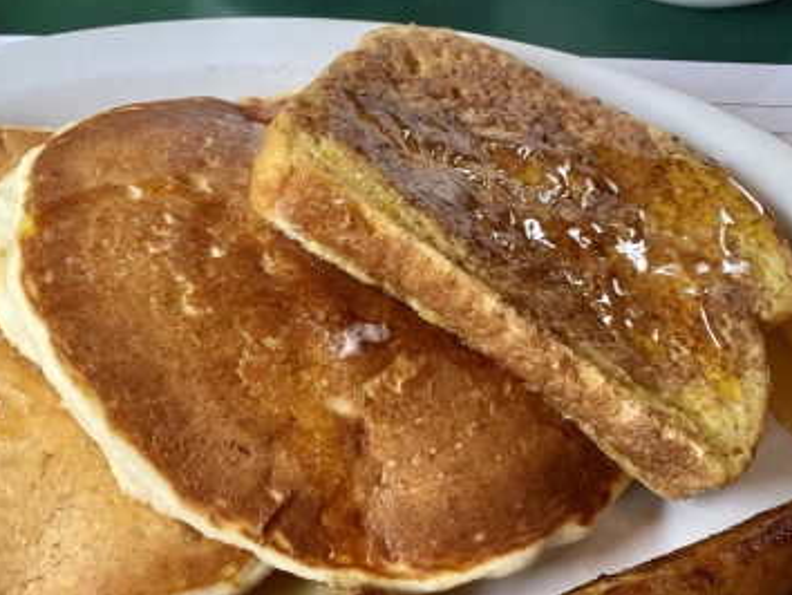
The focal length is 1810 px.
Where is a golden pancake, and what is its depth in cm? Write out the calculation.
Position in the image: (265, 367)
Edges: (1, 184), (538, 551)
Apparent span = √((538 − 1)² + (551 − 184)²) = 650 px
True span ≈ 13.5 cm
Distance from the camera = focal length × true span / apparent span = 1810 × 13.5 / 650 = 37.6 cm
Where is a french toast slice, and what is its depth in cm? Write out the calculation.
Position in the image: (542, 242)
Edges: (309, 86), (766, 390)
Apparent span = √((766 − 309)² + (390 − 86)²) = 549 px
True span ≈ 12.0 cm
Distance from the camera = focal length × true span / apparent span = 1810 × 12.0 / 549 = 39.6 cm
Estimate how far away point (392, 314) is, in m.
0.388
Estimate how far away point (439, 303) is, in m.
0.381
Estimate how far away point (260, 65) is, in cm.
44.9
